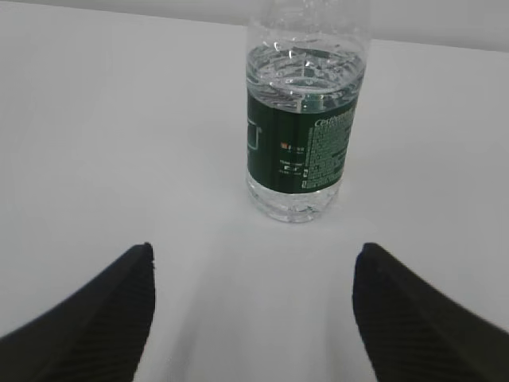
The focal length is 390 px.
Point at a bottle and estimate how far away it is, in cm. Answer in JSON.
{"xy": [308, 45], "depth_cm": 17.9}
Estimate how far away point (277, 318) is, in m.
0.19
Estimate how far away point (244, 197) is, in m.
0.26
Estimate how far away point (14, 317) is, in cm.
19.0
